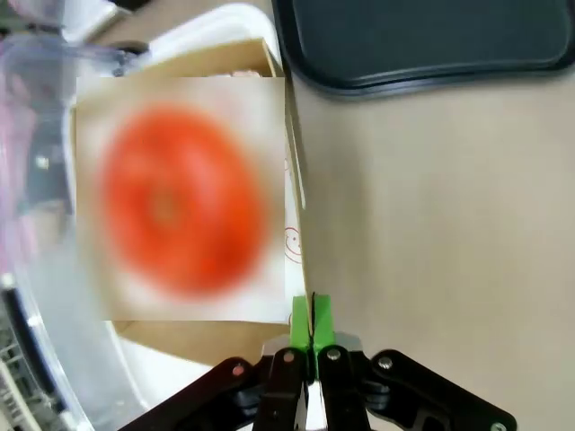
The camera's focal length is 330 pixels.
Operator: The surface at (498, 268) or the surface at (372, 309), farther from camera?
Robot: The surface at (372, 309).
Operator: For this image, determine the depth of the surface at (340, 100). Use inches.
Robot: 9.8 inches.
Operator: Are the camera and the surface at (288, 71) more than 20 inches apart? Write 1 for yes and 0 for no.
Robot: 0
Operator: Please tell me the depth of the surface at (536, 127) as seen from the camera. Use inches.
Robot: 7.7 inches.
Operator: Does the gap between the lens and the surface at (120, 29) exceed 9 inches? Write 1 for yes and 0 for no.
Robot: 1
